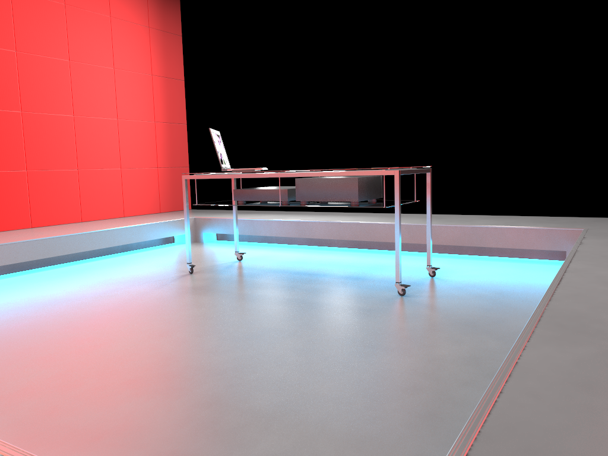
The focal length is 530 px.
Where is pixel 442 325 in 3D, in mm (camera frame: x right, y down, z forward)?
(602, 426, 2296)

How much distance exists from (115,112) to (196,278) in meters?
2.67

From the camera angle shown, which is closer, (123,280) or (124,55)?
(123,280)

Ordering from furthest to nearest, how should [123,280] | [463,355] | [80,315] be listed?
[123,280], [80,315], [463,355]

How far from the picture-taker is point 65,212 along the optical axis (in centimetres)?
487

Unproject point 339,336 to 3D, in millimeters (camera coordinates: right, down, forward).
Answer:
(147, 452, 2185)

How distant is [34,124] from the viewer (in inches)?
181

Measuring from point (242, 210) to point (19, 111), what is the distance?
93.5 inches

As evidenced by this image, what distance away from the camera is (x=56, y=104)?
15.6ft

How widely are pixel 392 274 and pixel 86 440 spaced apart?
2344 millimetres

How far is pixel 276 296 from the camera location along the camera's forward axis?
2.91 meters

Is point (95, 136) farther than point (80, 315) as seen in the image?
Yes

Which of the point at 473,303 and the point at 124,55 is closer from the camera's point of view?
the point at 473,303

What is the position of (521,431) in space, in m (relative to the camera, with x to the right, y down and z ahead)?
(0.37, 0.34, 0.89)

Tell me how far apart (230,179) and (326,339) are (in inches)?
158

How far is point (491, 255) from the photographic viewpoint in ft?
13.0

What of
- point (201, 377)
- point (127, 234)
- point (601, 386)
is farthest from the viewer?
point (127, 234)

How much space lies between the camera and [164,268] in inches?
153

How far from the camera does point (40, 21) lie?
461 centimetres

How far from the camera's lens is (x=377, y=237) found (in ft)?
13.8

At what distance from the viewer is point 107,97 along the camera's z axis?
5.22 m

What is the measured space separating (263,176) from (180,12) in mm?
3735

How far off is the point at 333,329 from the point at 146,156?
404 centimetres
